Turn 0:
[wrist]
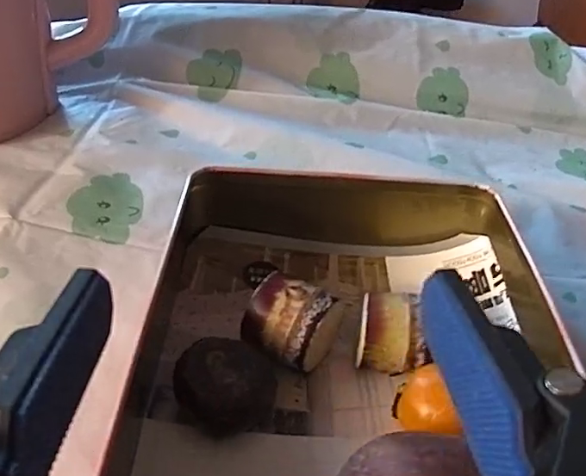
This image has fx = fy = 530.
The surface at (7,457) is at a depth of seven centimetres.
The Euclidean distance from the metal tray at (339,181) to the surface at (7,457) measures twenty centimetres.
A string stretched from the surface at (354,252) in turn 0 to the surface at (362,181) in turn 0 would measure four centimetres.
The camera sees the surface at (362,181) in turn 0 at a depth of twenty-five centimetres.
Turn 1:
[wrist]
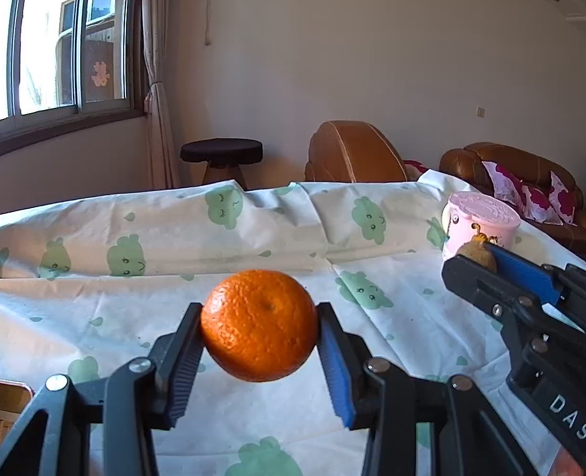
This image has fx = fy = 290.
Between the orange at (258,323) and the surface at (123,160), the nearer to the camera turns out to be the orange at (258,323).
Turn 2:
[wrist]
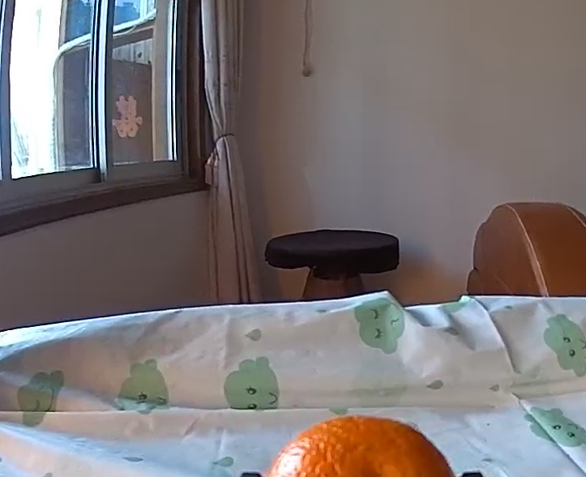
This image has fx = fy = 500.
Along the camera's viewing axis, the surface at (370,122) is two hundred forty-eight centimetres out.
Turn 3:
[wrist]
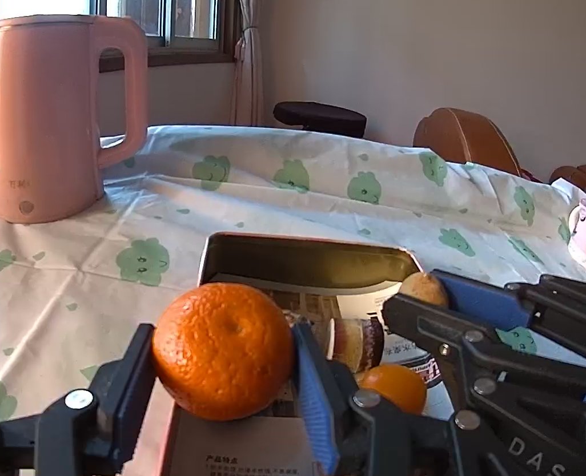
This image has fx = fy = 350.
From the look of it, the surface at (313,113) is two hundred four centimetres from the camera.
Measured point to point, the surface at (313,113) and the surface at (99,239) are one hundred ninety-five centimetres apart.
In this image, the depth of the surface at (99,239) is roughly twenty-seven centimetres.
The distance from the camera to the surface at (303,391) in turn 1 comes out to seventeen centimetres.
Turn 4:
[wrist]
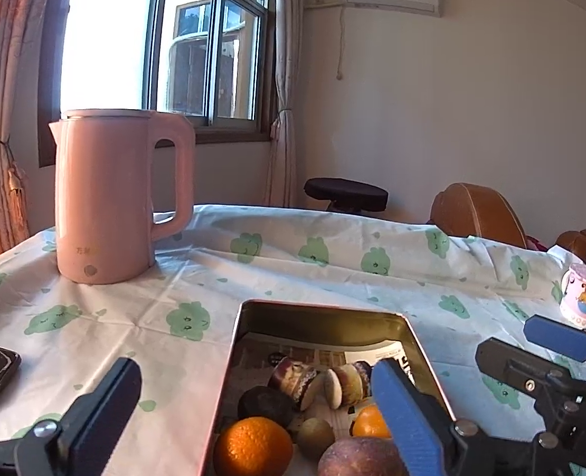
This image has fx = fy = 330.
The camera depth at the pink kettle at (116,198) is thirty-three centimetres.
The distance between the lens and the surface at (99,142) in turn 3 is thirty-three centimetres.
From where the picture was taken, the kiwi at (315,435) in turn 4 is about eighteen centimetres away.
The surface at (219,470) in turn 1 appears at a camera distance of twelve centimetres.
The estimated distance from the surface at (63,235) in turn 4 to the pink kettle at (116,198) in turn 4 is nine centimetres.
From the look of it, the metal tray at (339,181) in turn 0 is twenty-five centimetres from the camera.
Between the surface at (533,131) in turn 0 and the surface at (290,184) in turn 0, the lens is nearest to the surface at (290,184) in turn 0.
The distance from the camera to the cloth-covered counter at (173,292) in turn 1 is twenty-five centimetres.
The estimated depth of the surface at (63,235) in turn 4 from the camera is thirty-two centimetres.
